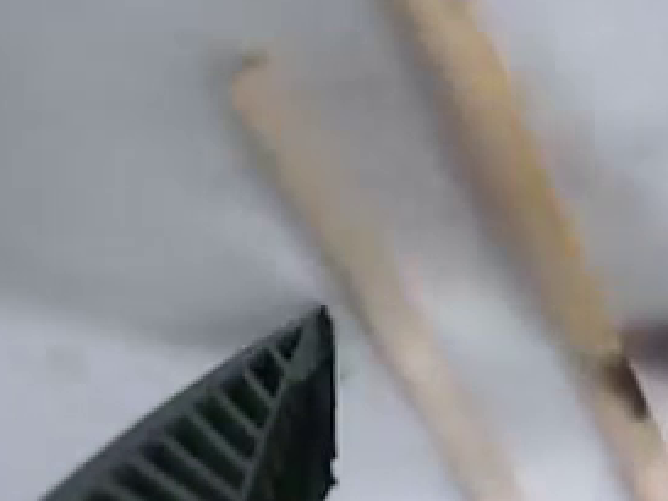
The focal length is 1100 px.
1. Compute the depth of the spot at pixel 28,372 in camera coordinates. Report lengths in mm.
~130 mm
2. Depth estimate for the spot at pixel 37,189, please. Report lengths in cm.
~11.2 cm
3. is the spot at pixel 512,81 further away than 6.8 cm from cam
yes
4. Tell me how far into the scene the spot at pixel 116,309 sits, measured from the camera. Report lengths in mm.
~123 mm
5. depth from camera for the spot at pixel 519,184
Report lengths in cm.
~10.8 cm
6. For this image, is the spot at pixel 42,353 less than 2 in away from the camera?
no
